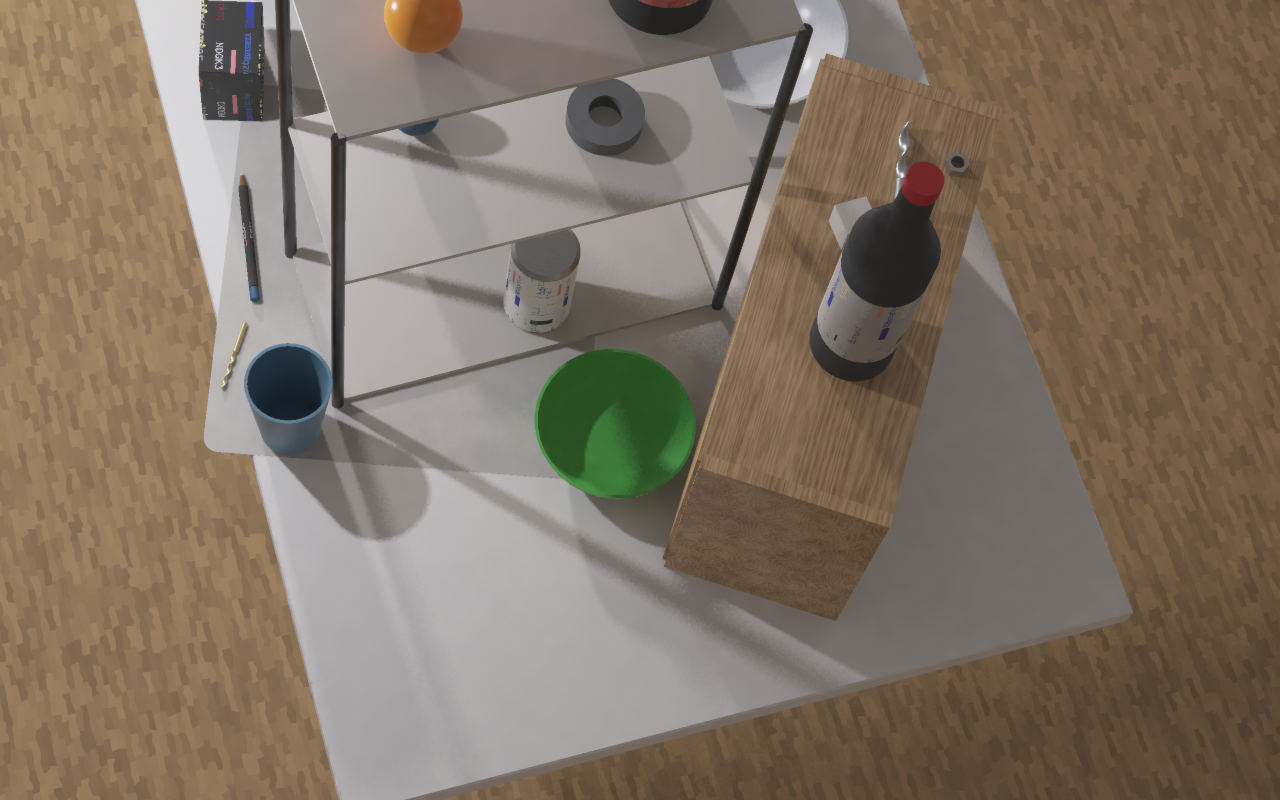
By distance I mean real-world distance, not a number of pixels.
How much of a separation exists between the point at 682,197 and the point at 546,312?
9.07 inches

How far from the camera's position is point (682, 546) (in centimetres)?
230.8

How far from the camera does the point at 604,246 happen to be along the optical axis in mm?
2489

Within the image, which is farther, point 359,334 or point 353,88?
point 359,334

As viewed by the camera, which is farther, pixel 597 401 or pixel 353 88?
pixel 597 401

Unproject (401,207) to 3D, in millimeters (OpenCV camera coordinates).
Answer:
(-210, -169, 2196)

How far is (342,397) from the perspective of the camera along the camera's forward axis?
7.792 feet

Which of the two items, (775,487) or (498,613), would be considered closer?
(775,487)

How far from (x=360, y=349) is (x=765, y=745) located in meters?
0.929

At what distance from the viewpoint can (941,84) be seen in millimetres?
3503

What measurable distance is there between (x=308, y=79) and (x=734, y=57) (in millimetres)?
440

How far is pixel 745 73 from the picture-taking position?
259.0 cm

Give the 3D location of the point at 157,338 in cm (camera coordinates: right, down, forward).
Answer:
(-62.1, -7.9, 321.6)

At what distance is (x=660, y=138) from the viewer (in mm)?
2253

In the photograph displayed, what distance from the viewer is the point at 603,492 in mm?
2363

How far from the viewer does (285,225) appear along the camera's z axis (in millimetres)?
2391

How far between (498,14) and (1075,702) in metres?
1.510

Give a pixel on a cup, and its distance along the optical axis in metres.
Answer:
(288, 396), 2.377 metres
